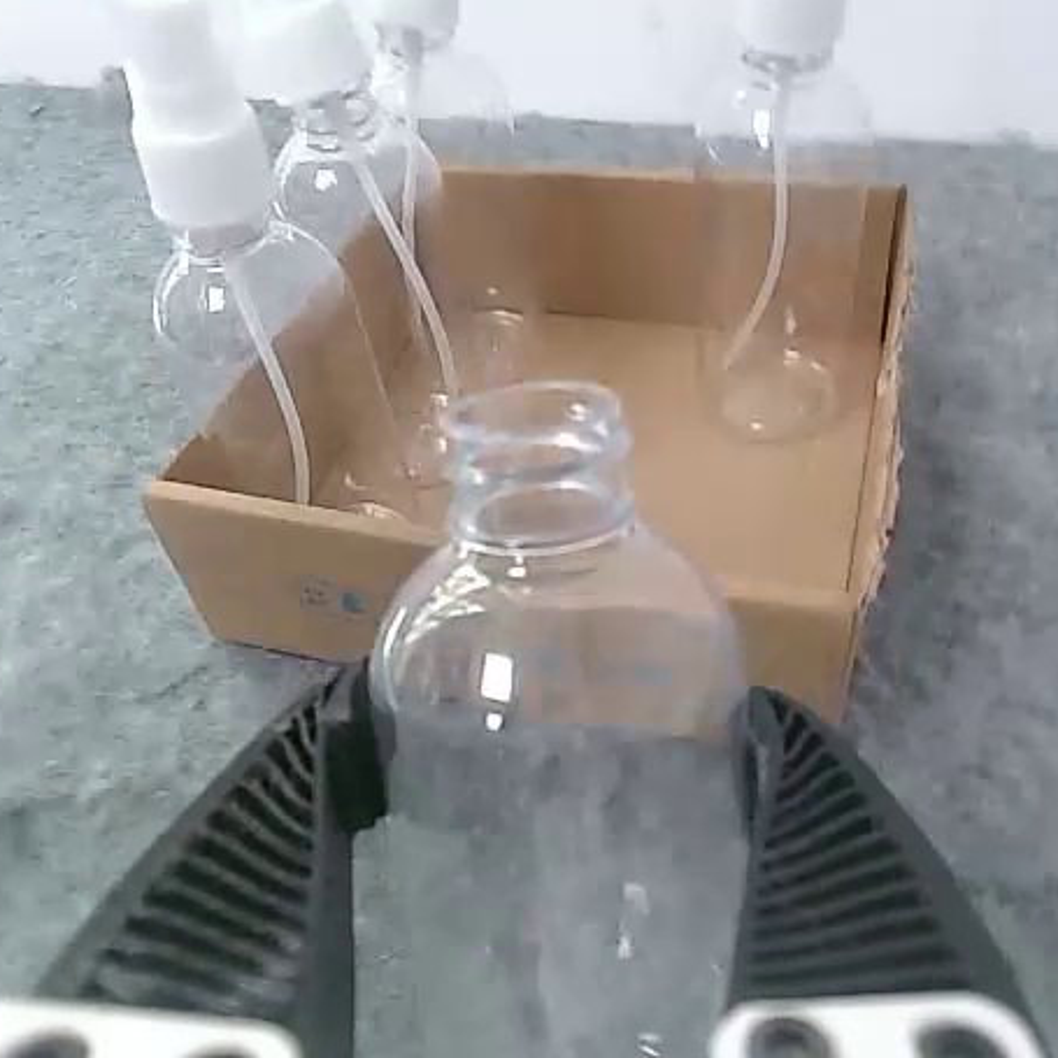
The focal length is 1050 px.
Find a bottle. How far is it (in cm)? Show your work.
Position in the image: (556, 663)
Endpoints: (382, 720), (724, 717)
Size in pixels = √((724 − 382)² + (720 − 717)²) = 342 px
True size ≈ 3.9 cm
Depth = focal length × true size / size in pixels = 1050 × 3.9 / 342 = 12.0 cm
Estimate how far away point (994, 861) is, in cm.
21.4
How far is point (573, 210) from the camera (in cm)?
35.6
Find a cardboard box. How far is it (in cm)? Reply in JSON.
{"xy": [610, 326], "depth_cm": 38.1}
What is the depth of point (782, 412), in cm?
32.6
